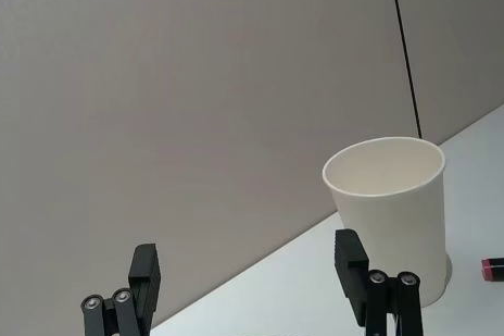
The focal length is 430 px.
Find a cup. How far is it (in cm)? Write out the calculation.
Location: (386, 207)
Edge pixels: (344, 225), (445, 220)
Span in the image = sqrt((445 - 344)^2 + (225 - 220)^2) = 101 px
True span ≈ 7.2 cm
Depth = focal length * true span / span in the image = 430 * 7.2 / 101 = 30.7 cm
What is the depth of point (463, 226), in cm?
39.1
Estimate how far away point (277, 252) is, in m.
0.433
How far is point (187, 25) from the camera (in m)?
0.367
